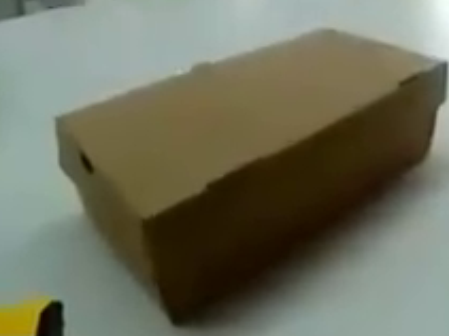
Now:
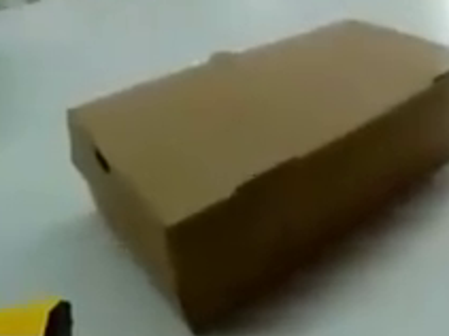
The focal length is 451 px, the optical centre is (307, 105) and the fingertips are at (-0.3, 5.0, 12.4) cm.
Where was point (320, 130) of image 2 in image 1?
[288, 132]
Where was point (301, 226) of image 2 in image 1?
[273, 217]
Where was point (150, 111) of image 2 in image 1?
[132, 117]
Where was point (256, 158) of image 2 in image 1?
[228, 158]
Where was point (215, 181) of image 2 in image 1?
[189, 180]
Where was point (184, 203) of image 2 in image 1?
[160, 199]
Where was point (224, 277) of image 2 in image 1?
[200, 269]
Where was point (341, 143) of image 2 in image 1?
[308, 143]
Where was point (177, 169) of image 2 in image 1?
[156, 169]
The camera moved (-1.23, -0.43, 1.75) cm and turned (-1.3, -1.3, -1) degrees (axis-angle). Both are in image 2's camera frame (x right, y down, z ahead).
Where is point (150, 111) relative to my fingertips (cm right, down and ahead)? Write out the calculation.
Match in image 1: (132, 117)
Lens distortion: too large to triangulate
Depth by eye: about 28.2 cm
Right of the camera: about -10.3 cm
Down from the camera: about 0.4 cm
Offset = (right, down, depth) - fingertips = (-10.3, 0.4, 28.2) - (-0.3, 5.0, 12.4) = (-10.0, -4.6, 15.8) cm
Between the fingers? no
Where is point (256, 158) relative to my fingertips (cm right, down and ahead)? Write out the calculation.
Match in image 1: (228, 158)
Lens distortion: too large to triangulate
Depth by eye: about 23.6 cm
Right of the camera = (x - centre x) * depth / focal length = (256 - 307) * 23.6 / 451 = -2.7 cm
Down from the camera = (y - centre y) * depth / focal length = (158 - 105) * 23.6 / 451 = 2.8 cm
Offset = (right, down, depth) - fingertips = (-2.7, 2.8, 23.6) - (-0.3, 5.0, 12.4) = (-2.4, -2.2, 11.2) cm
Between the fingers? no
